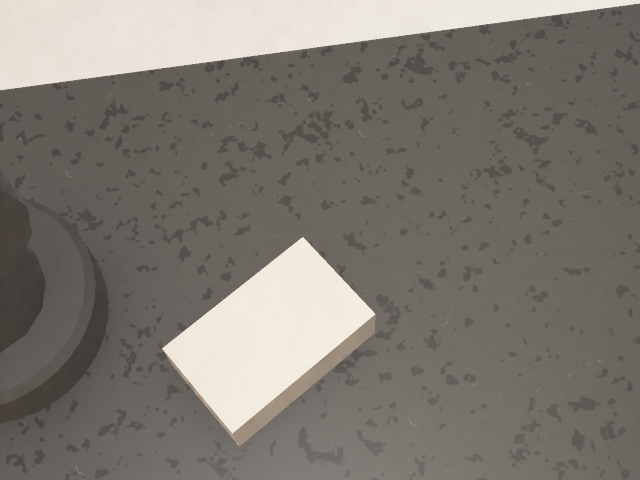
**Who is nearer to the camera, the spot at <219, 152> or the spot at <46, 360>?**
the spot at <46, 360>

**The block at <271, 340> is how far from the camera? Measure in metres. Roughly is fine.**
approximately 0.46 m

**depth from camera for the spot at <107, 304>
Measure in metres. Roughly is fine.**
approximately 0.49 m

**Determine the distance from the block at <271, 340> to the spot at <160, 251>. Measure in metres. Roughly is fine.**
approximately 0.09 m

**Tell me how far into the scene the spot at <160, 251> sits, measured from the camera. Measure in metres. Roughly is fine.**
approximately 0.51 m

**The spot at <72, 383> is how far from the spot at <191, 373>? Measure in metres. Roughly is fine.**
approximately 0.06 m

